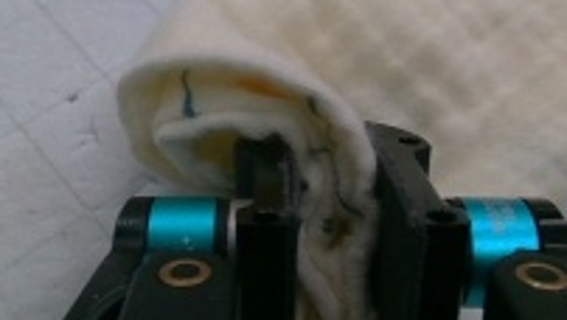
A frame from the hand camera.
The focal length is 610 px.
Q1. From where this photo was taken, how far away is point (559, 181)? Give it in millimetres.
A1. The depth is 103 millimetres.

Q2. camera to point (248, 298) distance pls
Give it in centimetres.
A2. 7.7 centimetres or so.

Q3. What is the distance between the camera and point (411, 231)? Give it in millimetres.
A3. It's roughly 75 millimetres from the lens.

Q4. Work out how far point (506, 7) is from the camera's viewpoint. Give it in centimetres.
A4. Depth: 11.8 centimetres.

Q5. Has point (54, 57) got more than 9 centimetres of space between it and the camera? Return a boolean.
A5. true

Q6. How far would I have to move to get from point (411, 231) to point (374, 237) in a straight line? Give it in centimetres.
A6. The distance is about 1.3 centimetres.

